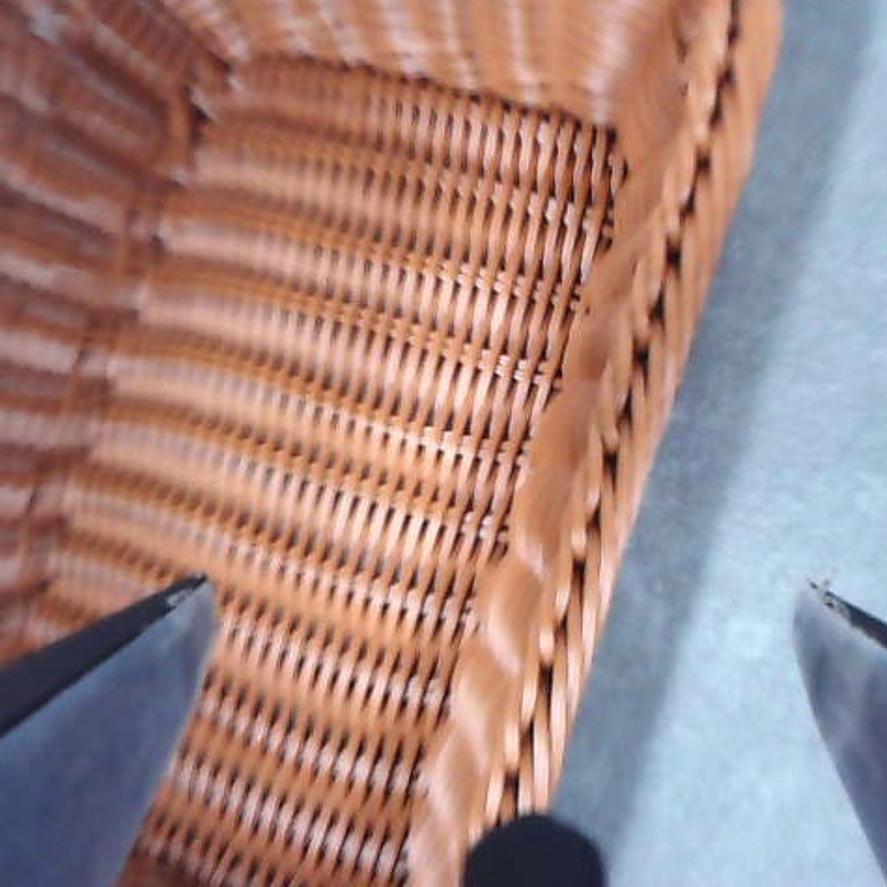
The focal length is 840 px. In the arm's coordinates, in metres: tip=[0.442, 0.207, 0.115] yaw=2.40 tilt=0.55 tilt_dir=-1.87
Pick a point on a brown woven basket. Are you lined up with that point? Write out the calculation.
Brown woven basket: pixel (310, 288)
Where the gripper would land: (551, 590)
Gap right in the picture ≈ -0.079 m
Gap up in the picture ≈ 0.078 m
Picture right, in the arm's axes = (cos(yaw), sin(yaw)) = (cos(2.40), sin(2.40)) = (-0.737, 0.675)
Picture up, in the arm's axes = (-sin(yaw), cos(yaw)) = (-0.675, -0.737)
Move = gap right * picture right + gap up * picture up = -0.079 * (-0.737, 0.675) + 0.078 * (-0.675, -0.737) = (0.006, -0.111) m
New position = tip + move = (0.442, 0.207) + (0.006, -0.111) = (0.448, 0.096) m
Distance to move = sqrt(0.006^2 + (-0.111)^2) = 0.111 m
Lined up (within 0.02 m)? 0.111 >= 0.02, so no
